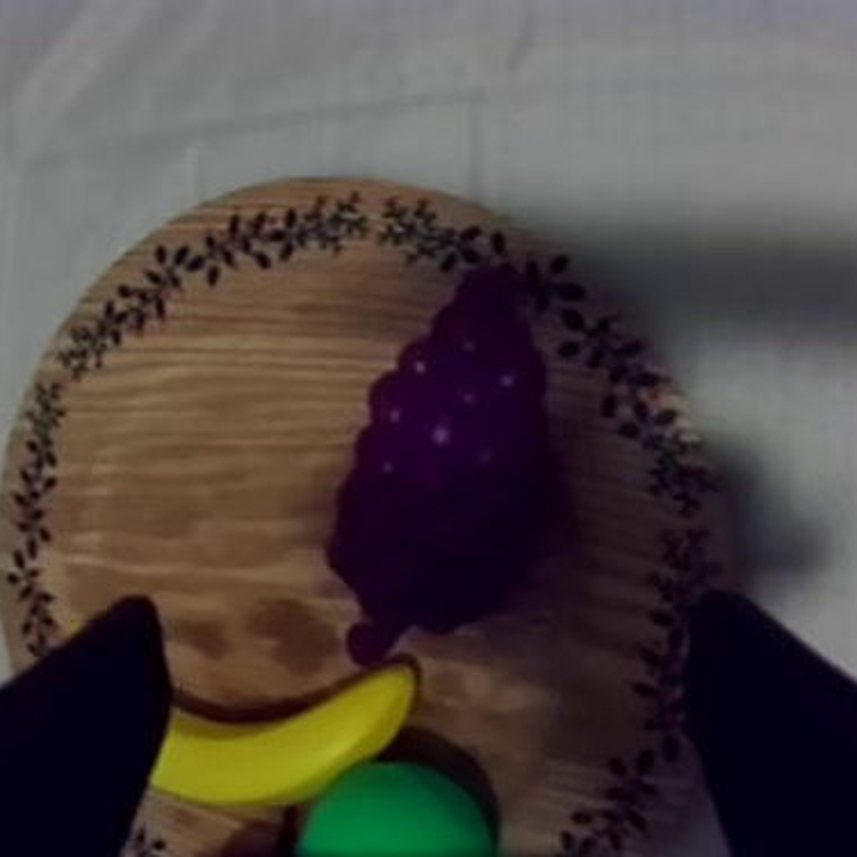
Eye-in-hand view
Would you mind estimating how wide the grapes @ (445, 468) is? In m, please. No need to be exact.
0.06 m or so.

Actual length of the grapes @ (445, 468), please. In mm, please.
113 mm or so.

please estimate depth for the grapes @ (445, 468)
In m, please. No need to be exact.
It's roughly 0.26 m from the lens.

